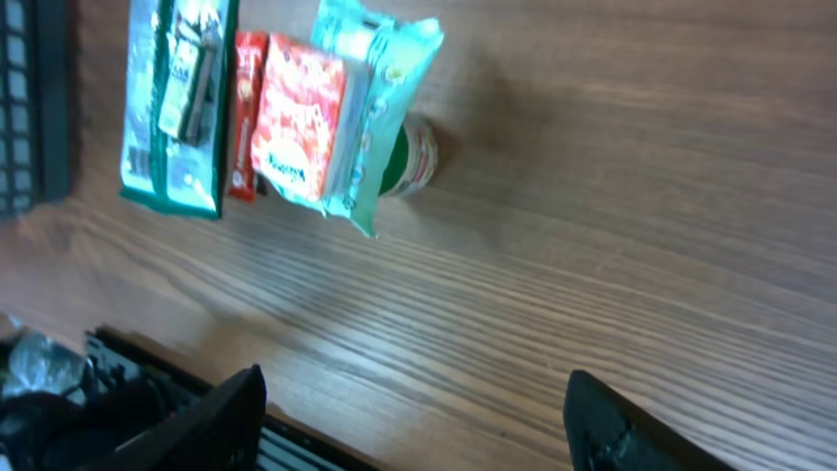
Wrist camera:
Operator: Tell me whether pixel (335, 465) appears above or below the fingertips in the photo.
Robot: In the photo, pixel (335, 465) is below the fingertips.
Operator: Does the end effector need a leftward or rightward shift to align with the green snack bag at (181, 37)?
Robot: That's left.
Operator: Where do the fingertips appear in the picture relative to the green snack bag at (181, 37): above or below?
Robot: The fingertips appear below the green snack bag at (181, 37) in the picture.
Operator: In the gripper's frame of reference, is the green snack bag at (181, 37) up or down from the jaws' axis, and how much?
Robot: It's 7.6 cm up in the gripper's frame.
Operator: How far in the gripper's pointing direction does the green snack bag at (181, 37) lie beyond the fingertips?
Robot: 33.7 cm more.
